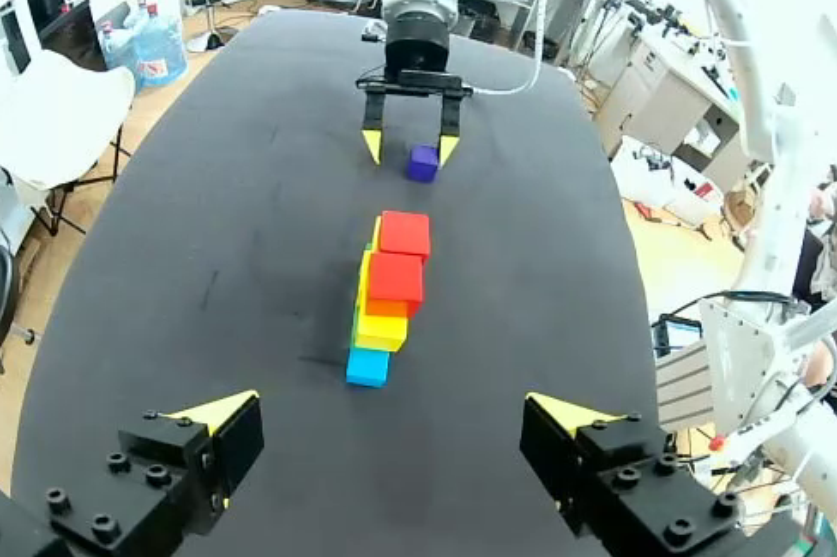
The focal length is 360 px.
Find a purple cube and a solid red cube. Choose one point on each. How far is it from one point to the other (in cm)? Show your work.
Purple cube: pixel (426, 155), depth ~ 39.5 cm
Solid red cube: pixel (405, 232), depth ~ 23.0 cm
Offset across the image ~ 10.9 cm
Depth offset = 39.5 - 23.0 = 16.5 cm
Total distance = sqrt(offset across the image**2 + depth offset**2) = sqrt(10.9**2 + 16.5**2) = 19.8 cm
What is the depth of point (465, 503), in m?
0.252
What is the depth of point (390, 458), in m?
0.264
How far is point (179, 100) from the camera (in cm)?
42.6
